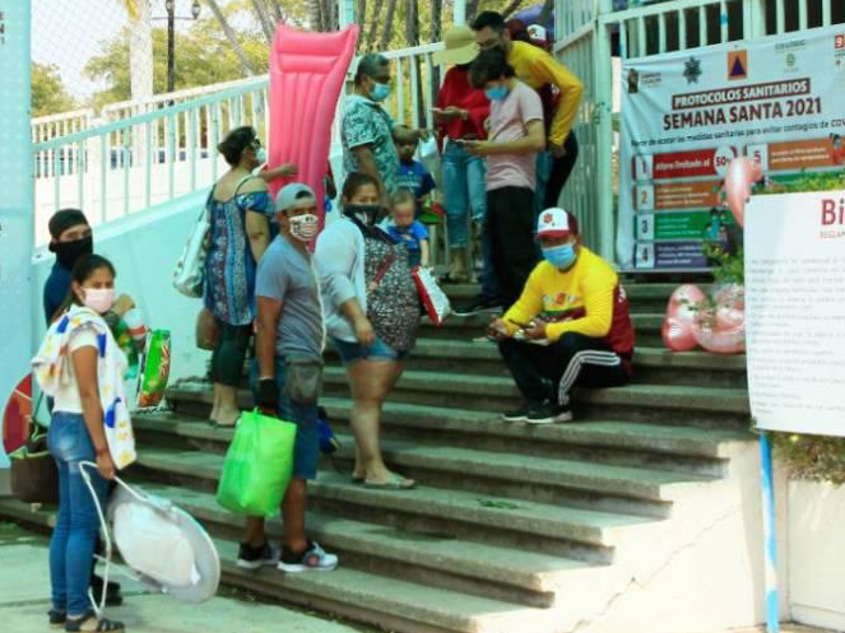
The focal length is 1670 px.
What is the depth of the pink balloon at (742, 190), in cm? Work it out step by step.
Endpoints: (758, 161), (733, 219)
Real size ≈ 28.4 cm
Apparent size = √((758 − 733)² + (219 − 161)²) = 63 px
Distance = focal length × real size / apparent size = 1670 × 28.4 / 63 = 752.8 cm
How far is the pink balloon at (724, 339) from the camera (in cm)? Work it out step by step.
Endpoints: (697, 340), (745, 340)
Real size ≈ 22.6 cm
Apparent size = 745 − 697 = 48 px
Distance = focal length × real size / apparent size = 1670 × 22.6 / 48 = 786.3 cm
